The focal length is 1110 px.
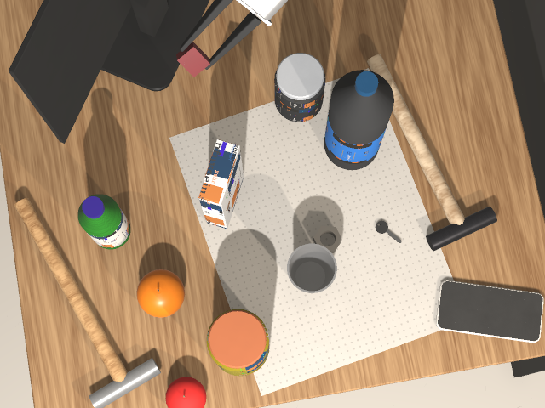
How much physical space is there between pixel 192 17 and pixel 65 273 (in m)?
0.463

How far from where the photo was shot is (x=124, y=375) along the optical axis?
1677 millimetres

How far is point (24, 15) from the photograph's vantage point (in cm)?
182.2

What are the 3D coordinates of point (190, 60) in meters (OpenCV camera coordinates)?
(-0.116, -0.203, 1.573)

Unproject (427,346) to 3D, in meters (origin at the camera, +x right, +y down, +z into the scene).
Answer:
(0.237, 0.219, 1.707)

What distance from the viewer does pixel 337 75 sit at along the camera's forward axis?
179.8 centimetres

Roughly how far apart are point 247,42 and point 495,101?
411 mm

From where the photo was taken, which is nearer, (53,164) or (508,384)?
(53,164)

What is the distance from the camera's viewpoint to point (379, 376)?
1.698 metres

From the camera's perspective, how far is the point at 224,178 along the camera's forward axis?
1564mm

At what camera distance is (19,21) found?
1.820m

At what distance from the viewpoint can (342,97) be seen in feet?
4.984

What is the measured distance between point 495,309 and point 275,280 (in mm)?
341

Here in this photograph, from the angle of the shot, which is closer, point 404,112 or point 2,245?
point 404,112

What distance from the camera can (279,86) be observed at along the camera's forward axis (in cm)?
166.4

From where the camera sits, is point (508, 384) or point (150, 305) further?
point (508, 384)

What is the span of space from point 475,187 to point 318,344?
1.153ft
